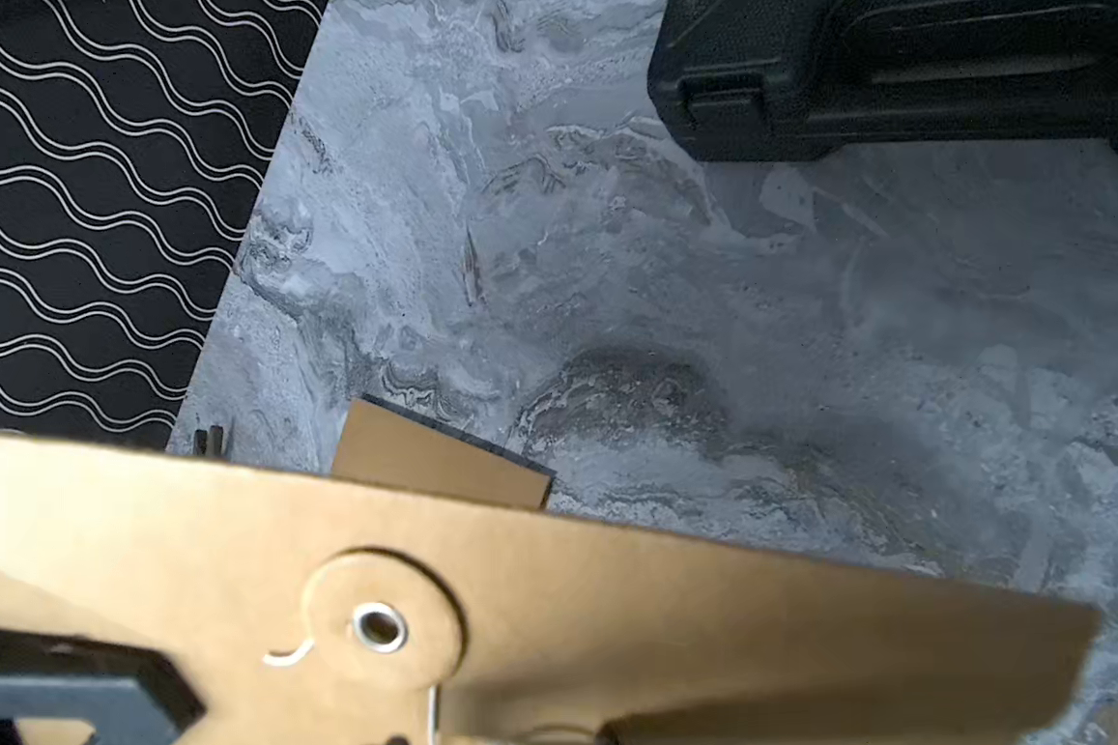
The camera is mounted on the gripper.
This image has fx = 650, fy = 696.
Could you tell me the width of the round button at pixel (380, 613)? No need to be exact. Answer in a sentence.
For the round button at pixel (380, 613), the width is 0.02 m.

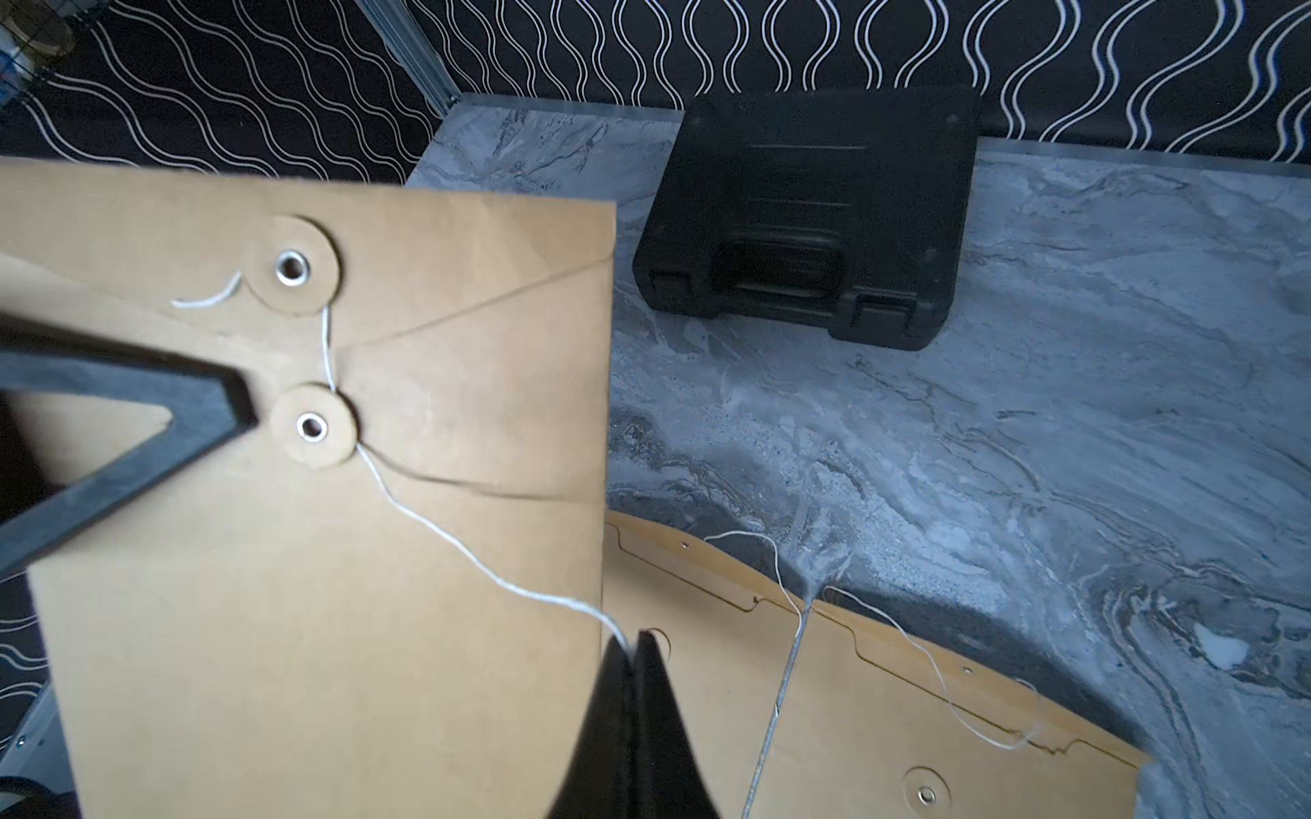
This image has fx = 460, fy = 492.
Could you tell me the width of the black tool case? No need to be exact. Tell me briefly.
For the black tool case, the width is 0.23 m.

